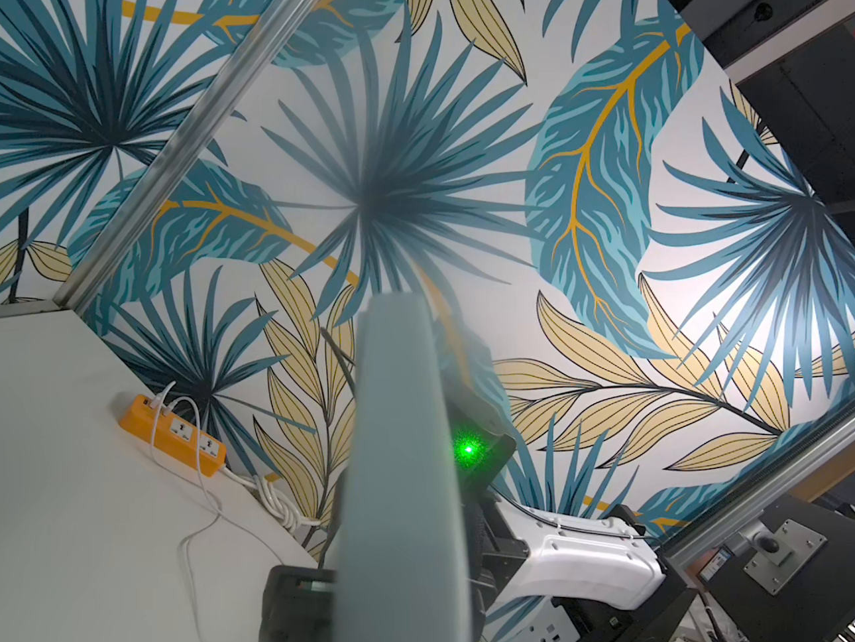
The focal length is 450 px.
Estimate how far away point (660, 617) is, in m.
0.393
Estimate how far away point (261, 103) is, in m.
0.698
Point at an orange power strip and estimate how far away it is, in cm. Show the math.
Position in the image: (175, 432)
Edge pixels: (129, 409), (222, 466)
Size in the image = sqrt((222 - 129)**2 + (466 - 409)**2) = 109 px
Actual size ~ 15.8 cm
Depth = focal length * actual size / size in the image = 450 * 15.8 / 109 = 65.2 cm
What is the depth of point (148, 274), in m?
0.766
